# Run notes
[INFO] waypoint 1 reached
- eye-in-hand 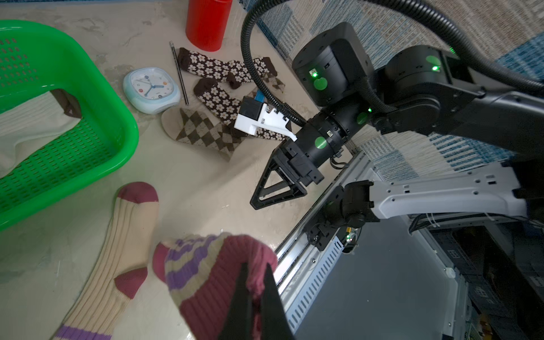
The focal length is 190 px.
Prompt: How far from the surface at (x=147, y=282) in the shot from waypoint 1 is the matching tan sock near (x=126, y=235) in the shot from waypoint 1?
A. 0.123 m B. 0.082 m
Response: B

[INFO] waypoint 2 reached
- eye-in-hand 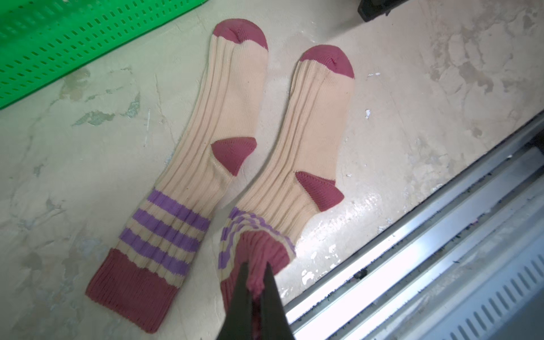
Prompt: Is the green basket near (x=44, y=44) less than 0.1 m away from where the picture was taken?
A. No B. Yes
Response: A

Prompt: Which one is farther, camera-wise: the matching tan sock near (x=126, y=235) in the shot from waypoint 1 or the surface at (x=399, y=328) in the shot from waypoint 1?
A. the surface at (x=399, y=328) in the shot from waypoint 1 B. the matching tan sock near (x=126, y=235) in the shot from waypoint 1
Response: A

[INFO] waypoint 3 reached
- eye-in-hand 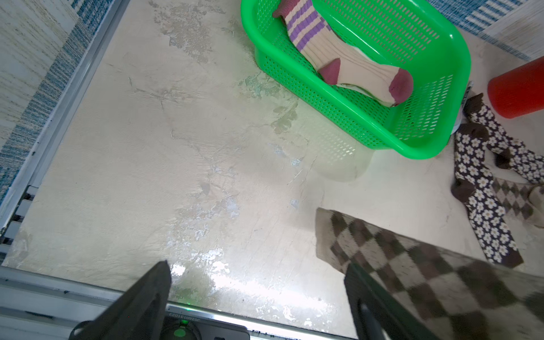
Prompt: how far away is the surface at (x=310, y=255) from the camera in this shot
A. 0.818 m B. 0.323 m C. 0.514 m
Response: B

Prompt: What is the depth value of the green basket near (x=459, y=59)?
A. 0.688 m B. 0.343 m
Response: B

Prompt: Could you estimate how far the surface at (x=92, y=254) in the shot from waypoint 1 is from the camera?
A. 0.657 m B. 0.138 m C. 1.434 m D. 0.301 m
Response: D

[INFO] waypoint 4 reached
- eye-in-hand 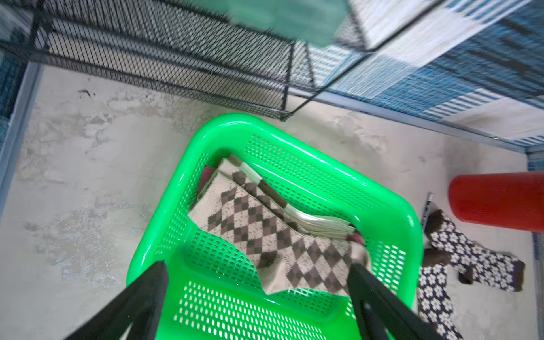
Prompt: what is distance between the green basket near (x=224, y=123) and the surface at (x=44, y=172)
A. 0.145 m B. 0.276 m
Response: B

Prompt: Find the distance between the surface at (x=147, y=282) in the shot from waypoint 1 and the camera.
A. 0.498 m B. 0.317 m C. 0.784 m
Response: B

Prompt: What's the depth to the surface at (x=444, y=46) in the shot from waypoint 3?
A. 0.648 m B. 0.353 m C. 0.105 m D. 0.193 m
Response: B

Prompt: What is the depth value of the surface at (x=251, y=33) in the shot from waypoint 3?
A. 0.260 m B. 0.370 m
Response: A

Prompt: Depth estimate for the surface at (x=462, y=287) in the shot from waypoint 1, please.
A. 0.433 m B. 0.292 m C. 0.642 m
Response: C

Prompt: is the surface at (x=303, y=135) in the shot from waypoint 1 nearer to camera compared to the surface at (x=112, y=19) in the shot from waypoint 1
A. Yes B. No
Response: A

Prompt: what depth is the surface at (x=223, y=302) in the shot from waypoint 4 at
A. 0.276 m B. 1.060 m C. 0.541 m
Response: A

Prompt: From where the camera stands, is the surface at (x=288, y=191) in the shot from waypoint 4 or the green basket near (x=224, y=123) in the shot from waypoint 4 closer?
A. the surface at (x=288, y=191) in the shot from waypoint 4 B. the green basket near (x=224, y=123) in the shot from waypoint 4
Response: B

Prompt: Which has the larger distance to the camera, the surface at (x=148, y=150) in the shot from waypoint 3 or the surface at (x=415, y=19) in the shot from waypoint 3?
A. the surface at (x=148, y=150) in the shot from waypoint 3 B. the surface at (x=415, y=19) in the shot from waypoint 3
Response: B

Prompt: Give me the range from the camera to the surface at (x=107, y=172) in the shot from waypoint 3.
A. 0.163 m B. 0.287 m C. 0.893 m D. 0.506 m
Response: B

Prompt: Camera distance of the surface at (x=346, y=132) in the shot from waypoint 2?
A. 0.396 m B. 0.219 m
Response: B

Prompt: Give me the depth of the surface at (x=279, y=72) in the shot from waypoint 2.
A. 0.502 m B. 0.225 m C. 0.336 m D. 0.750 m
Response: B

